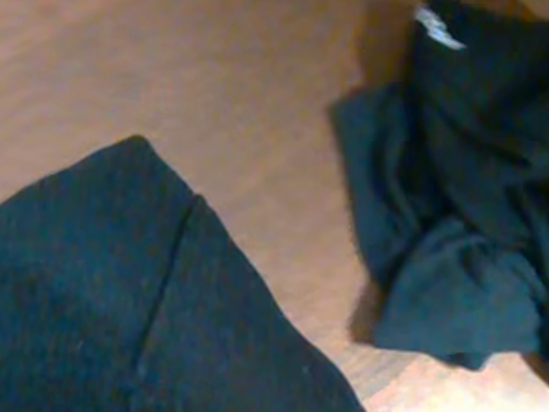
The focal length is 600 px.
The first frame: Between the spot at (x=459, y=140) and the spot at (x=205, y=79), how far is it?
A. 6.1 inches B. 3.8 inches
A

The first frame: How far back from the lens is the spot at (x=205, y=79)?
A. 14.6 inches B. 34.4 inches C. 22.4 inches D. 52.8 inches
A

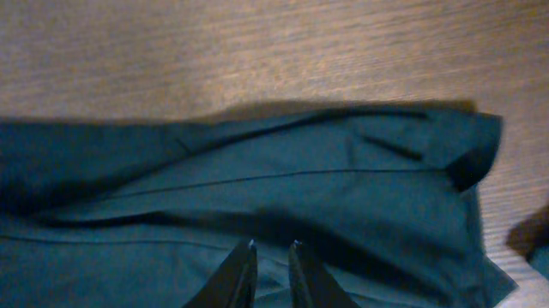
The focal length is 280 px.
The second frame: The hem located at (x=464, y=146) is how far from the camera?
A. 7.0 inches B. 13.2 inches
A

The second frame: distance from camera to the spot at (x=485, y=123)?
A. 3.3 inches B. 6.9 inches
B

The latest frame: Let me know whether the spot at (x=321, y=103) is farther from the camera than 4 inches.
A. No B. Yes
B

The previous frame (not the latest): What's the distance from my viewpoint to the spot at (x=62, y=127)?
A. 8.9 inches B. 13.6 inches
B

